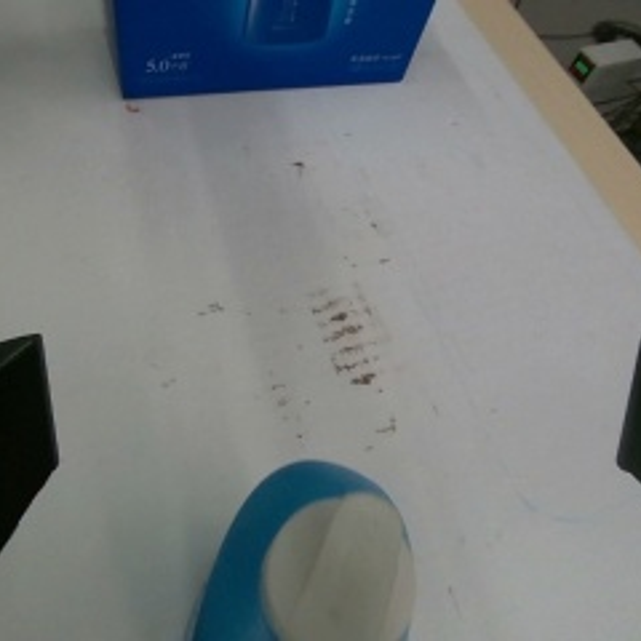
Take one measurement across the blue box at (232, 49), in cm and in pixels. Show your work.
True span ≈ 24.1 cm
Endpoints: (116, 49), (412, 49)
Span in the image = 412 - 116 = 296 px
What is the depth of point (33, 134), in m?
0.418
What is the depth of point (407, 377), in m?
0.364
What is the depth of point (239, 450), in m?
0.324
